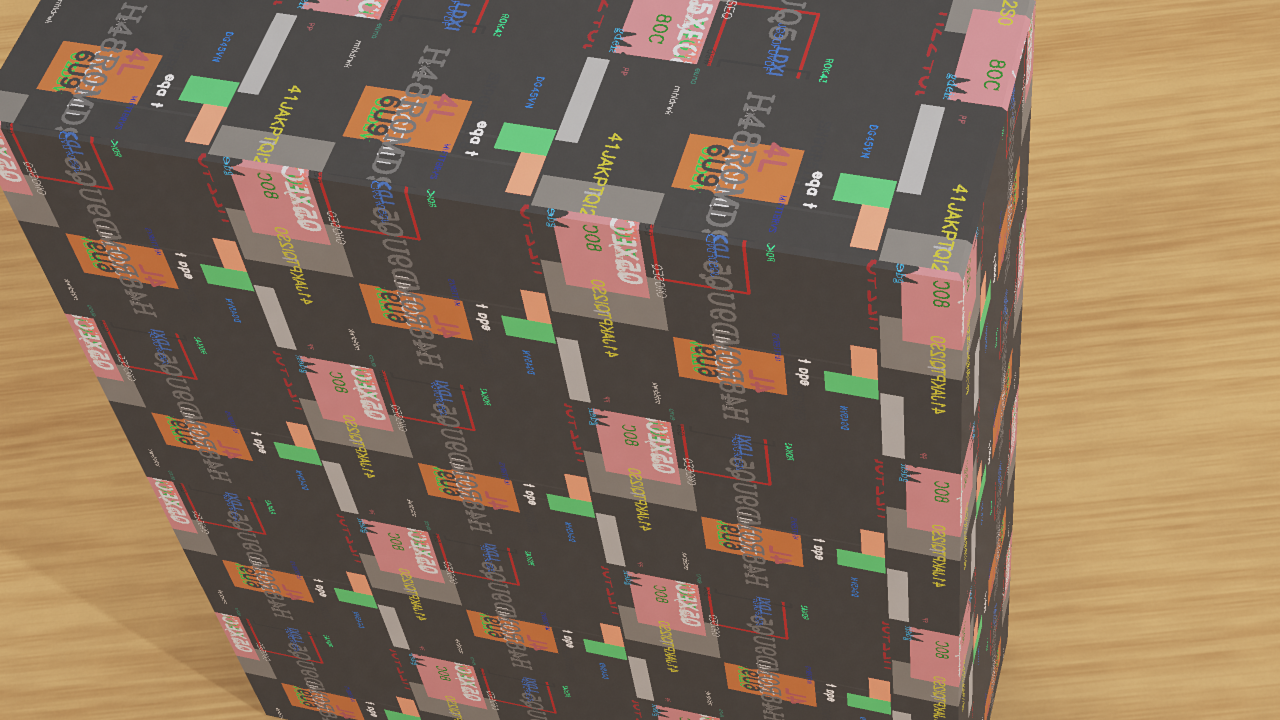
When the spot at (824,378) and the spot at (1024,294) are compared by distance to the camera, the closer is the spot at (824,378).
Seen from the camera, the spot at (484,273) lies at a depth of 0.362 m.
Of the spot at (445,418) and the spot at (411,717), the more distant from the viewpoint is the spot at (411,717).
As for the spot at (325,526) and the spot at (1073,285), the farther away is the spot at (1073,285).
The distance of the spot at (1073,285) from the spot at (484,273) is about 0.252 m.
